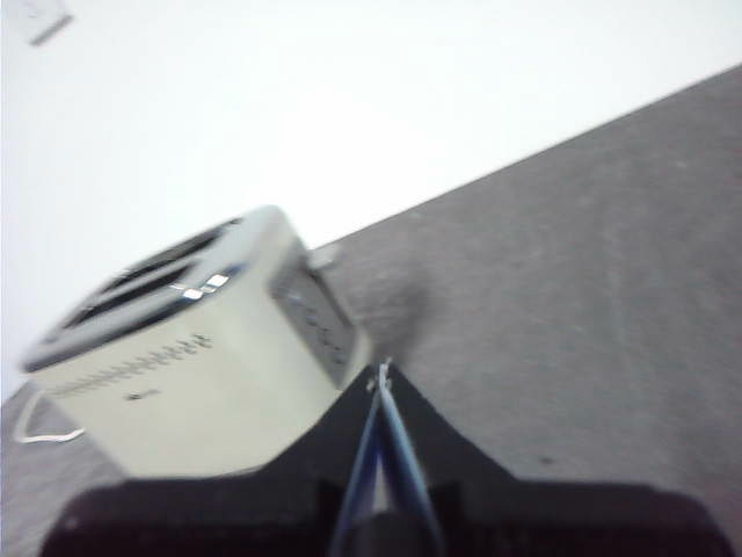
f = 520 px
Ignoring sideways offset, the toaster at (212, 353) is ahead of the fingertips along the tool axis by 8.6 in.
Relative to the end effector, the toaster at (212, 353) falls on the left.
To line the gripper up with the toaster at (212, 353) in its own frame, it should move 4.6 in to the left and 4.4 in down.
